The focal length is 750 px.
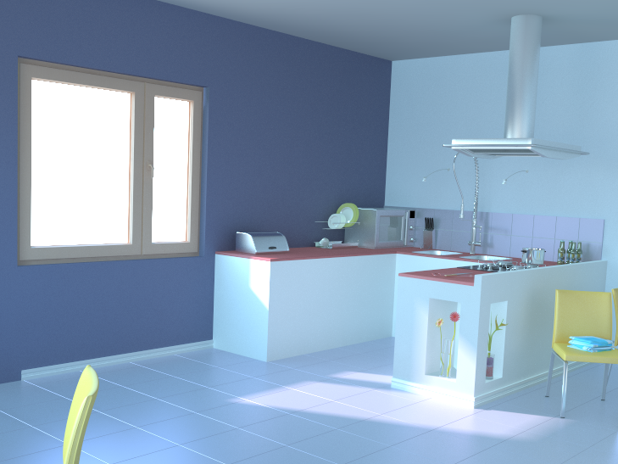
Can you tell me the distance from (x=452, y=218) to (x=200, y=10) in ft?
9.41

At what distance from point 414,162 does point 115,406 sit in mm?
3916

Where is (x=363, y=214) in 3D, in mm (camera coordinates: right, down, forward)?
(485, -158, 6723)

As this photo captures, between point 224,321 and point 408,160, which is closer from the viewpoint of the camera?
point 224,321

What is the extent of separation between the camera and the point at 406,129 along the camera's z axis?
7.15 m

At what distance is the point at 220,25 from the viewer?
5665 mm

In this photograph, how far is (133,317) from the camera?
207 inches

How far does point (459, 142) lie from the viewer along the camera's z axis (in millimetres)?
5164

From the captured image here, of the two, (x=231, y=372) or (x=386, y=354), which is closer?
(x=231, y=372)

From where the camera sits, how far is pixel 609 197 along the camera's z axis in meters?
5.87

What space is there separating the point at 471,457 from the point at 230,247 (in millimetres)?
2843

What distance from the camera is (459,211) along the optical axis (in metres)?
6.76

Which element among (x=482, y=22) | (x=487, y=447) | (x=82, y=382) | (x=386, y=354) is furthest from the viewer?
(x=386, y=354)

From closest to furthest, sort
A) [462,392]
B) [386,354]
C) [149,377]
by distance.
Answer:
[462,392]
[149,377]
[386,354]

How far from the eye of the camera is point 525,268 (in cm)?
527

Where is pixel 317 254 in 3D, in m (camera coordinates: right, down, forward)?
(0.07, 0.18, 5.94)

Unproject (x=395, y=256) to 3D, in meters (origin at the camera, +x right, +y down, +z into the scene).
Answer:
(0.75, 0.21, 6.51)

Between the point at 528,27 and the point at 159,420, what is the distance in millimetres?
3508

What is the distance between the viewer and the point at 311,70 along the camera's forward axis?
21.1ft

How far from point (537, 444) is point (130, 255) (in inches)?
117

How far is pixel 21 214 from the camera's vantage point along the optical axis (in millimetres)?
4654

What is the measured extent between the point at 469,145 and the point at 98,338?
9.22 feet

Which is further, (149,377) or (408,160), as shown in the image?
(408,160)
